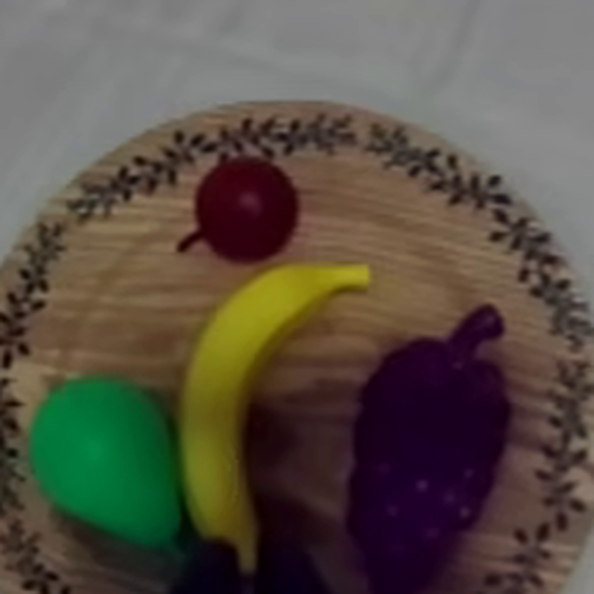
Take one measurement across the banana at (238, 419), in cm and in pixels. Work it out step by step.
Physical size ≈ 12.4 cm
Edges: (196, 524), (302, 264)
Size in the image = √((302 - 196)² + (524 - 264)²) = 281 px
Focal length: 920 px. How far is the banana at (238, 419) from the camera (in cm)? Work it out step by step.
Distance = focal length · physical size / size in the image = 920 · 12.4 / 281 = 40.6 cm
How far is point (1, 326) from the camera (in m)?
0.440
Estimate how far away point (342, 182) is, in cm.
43.5
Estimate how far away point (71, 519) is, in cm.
41.8
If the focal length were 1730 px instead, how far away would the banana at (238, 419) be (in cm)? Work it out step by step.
Distance = focal length · physical size / size in the image = 1730 · 12.4 / 281 = 76.3 cm
